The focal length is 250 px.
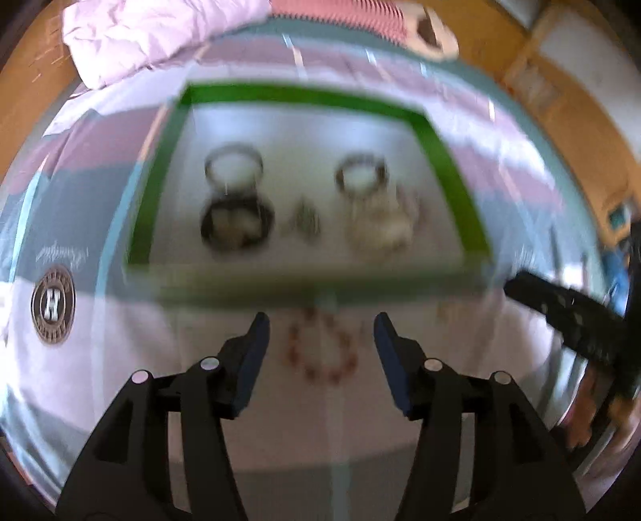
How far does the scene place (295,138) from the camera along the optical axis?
27.3cm

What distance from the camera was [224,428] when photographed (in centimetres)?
14.4

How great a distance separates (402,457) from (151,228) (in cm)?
28.6

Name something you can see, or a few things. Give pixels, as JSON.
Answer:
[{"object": "red bead bracelet", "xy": [323, 349]}]

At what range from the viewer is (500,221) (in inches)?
12.55

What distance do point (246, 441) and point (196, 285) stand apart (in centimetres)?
12.7

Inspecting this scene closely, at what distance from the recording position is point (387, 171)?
0.285 meters

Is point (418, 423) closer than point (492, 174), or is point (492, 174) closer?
point (418, 423)

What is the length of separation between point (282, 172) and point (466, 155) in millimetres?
344

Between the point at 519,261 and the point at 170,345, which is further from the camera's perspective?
the point at 519,261

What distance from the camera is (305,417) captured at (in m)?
0.164

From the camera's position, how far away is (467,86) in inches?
22.45

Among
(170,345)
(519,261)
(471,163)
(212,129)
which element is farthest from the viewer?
(471,163)

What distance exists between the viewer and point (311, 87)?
0.720 ft

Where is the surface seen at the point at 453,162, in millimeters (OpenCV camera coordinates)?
(141, -99, 222)

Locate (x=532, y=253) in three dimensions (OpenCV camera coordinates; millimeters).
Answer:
(376, -3, 316)

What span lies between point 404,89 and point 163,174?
49.7cm

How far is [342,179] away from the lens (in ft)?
0.859
